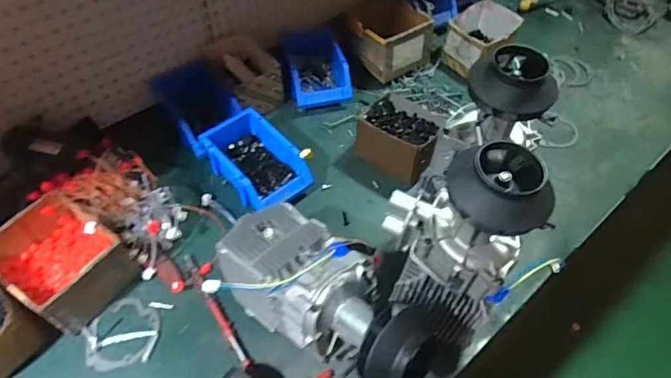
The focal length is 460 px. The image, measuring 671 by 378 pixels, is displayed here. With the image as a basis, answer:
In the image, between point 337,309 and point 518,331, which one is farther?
point 518,331

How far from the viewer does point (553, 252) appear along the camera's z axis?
81.0 centimetres

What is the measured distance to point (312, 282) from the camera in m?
0.56

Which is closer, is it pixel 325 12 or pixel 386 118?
pixel 386 118

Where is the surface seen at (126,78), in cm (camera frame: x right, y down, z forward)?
(-38.6, -20.4, 84.9)

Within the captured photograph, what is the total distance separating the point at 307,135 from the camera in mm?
919

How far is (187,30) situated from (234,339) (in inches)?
22.99

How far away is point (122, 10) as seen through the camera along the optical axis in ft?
2.55

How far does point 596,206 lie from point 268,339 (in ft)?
2.09

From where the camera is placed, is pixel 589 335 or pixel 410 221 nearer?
pixel 410 221

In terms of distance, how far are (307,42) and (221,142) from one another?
310 mm

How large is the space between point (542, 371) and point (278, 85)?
4.314 ft

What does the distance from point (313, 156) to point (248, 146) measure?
0.404 feet

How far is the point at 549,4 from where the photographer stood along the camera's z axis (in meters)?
1.24

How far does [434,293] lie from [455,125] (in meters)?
0.23

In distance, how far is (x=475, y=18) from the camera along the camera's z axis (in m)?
1.11

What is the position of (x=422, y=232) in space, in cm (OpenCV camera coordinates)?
(10.4, 5.2, 55.4)

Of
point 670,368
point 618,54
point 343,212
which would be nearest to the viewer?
point 343,212

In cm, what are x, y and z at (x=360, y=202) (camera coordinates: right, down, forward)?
(4.4, 2.4, 81.8)

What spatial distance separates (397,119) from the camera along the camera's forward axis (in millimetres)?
857

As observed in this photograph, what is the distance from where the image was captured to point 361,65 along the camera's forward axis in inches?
40.63

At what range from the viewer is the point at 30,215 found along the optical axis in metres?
0.67

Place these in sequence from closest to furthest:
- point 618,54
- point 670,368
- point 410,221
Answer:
point 410,221
point 618,54
point 670,368
